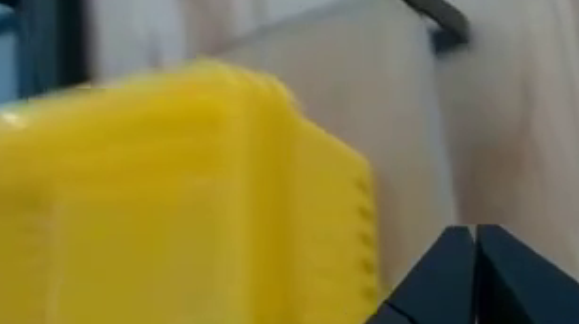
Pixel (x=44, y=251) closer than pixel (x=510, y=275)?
no
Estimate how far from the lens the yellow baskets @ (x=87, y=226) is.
approx. 22.6cm
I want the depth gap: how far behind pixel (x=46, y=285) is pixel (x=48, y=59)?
approx. 10.3cm
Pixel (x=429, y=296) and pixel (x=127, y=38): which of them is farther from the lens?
pixel (x=127, y=38)
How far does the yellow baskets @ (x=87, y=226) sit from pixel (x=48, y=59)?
approx. 14.2cm
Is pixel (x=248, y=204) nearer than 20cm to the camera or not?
yes
